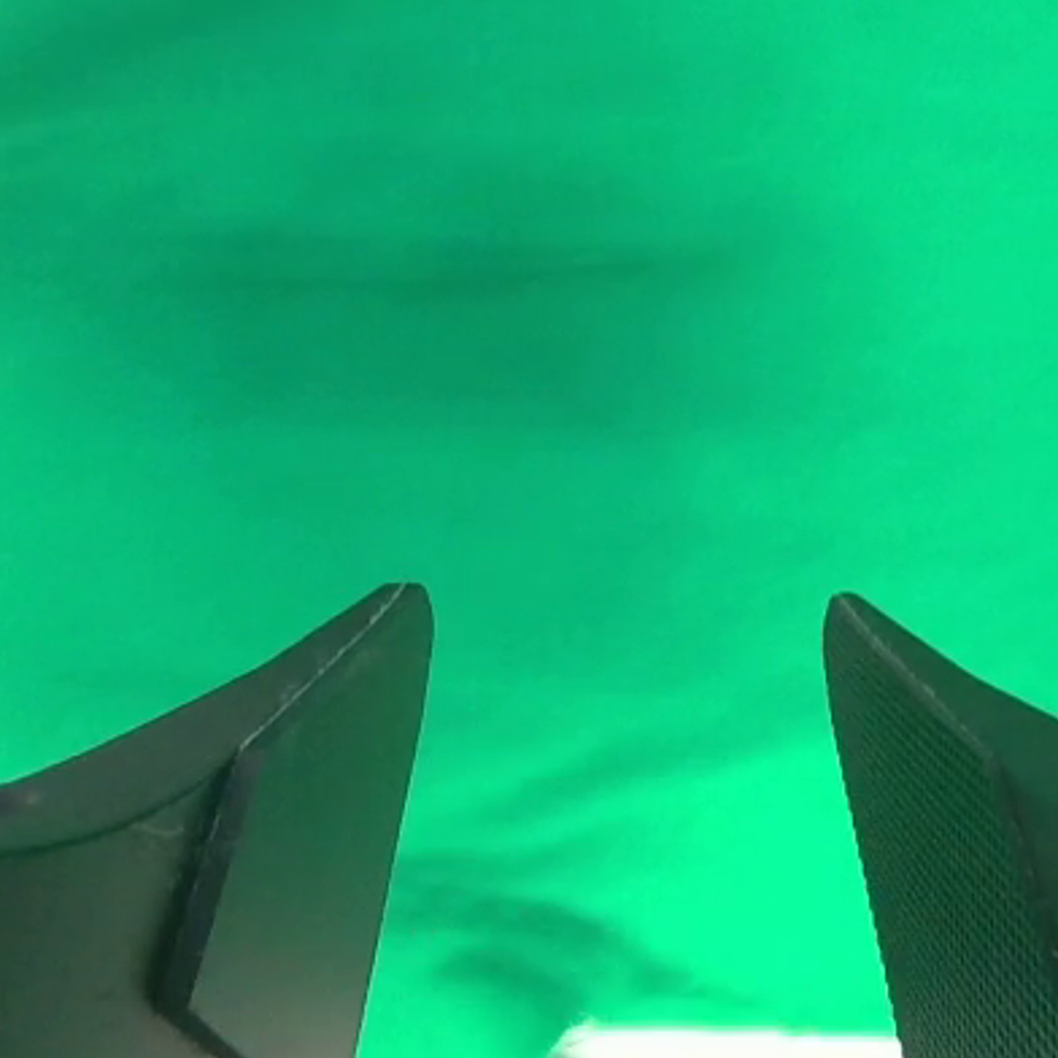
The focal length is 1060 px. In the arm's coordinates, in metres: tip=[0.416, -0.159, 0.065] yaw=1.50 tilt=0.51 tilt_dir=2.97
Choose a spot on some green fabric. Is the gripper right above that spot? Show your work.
Green fabric: at (643, 238)
Where the gripper would land: (605, 490)
Gap right in the picture ~ 0.007 m
Gap up in the picture ~ 0.046 m
Picture right, in the arm's axes = (cos(yaw), sin(yaw)) = (cos(1.50), sin(1.50)) = (0.071, 0.997)
Picture up, in the arm's axes = (-sin(yaw), cos(yaw)) = (-0.997, 0.071)
Move = gap right * picture right + gap up * picture up = 0.007 * (0.071, 0.997) + 0.046 * (-0.997, 0.071) = (-0.045, 0.010) m
Goal = tip + move = (0.416, -0.159) + (-0.045, 0.010) = (0.371, -0.149) m
Length of the move = sqrt((-0.045)**2 + 0.010**2) = 0.046 m
Lined up (within 0.02 m)? 0.046 >= 0.02, so no
